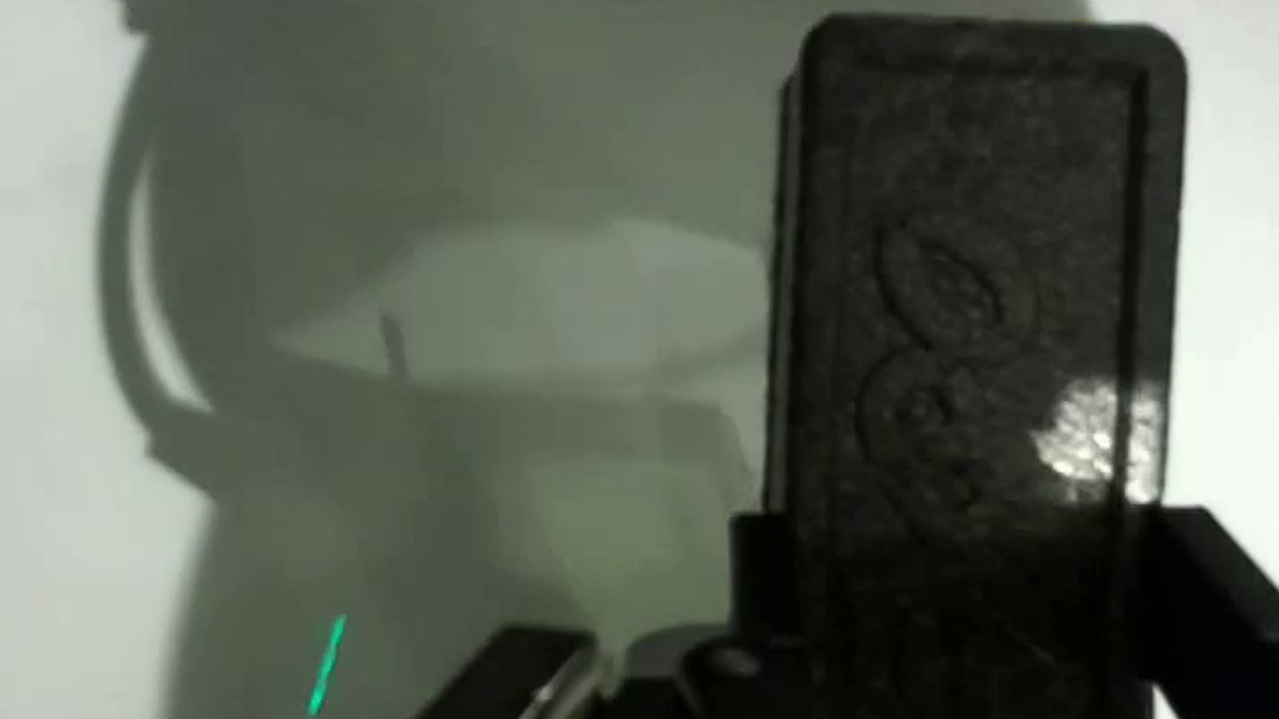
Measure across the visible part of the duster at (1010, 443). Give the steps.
Real span: about 5.1 cm
Edges: (765, 429), (1166, 452)
Span in the image = sqrt((1166 - 765)^2 + (452 - 429)^2) = 402 px
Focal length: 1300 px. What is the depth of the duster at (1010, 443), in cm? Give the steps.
Depth = focal length * real span / span in the image = 1300 * 5.1 / 402 = 16.5 cm
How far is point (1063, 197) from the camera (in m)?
0.167
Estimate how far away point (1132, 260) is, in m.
0.167
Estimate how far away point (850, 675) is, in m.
0.162
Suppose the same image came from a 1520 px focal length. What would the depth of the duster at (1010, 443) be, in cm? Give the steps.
Depth = focal length * real span / span in the image = 1520 * 5.1 / 402 = 19.3 cm
